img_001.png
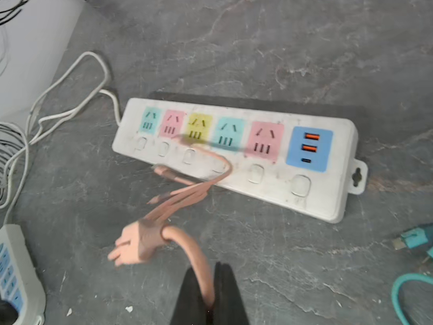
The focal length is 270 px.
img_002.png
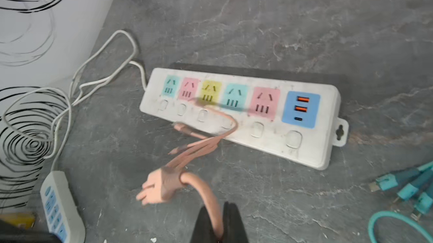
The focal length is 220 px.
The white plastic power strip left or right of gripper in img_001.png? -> right
